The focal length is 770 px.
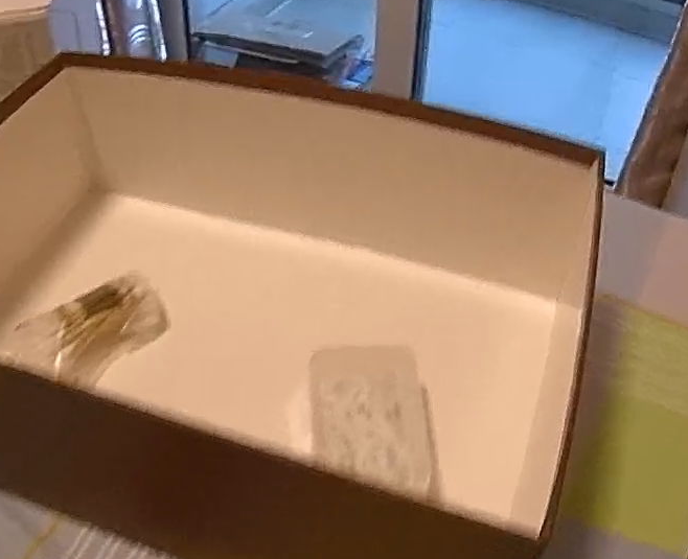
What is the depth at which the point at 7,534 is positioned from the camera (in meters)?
0.344

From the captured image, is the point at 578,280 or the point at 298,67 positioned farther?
the point at 298,67

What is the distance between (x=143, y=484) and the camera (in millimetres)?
299

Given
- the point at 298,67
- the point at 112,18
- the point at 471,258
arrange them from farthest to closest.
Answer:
1. the point at 298,67
2. the point at 112,18
3. the point at 471,258

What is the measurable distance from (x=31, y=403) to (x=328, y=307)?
21.7cm

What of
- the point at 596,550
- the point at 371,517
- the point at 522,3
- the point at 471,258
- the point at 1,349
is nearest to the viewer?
the point at 371,517

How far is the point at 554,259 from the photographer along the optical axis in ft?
1.505

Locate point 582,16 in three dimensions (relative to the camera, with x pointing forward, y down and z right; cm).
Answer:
(277.7, -102.2, 92.2)

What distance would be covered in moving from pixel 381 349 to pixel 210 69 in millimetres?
195

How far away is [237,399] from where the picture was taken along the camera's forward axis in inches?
16.34

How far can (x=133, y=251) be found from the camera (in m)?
0.499

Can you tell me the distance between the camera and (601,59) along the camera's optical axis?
254.1 cm

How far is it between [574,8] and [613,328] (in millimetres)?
2652

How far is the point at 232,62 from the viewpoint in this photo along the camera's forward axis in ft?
6.804

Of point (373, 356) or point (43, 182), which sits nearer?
point (373, 356)

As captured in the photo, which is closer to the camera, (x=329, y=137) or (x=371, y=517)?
(x=371, y=517)

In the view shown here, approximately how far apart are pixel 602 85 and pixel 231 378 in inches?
89.52

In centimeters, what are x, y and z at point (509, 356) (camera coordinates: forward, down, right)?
(44.6, 4.3, 9.7)

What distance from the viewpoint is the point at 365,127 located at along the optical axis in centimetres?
44.5

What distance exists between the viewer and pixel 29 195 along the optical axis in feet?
1.550

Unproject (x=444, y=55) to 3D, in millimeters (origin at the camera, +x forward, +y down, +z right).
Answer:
(2342, -696, 320)

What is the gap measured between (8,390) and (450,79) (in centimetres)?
206.8

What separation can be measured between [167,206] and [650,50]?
2598mm
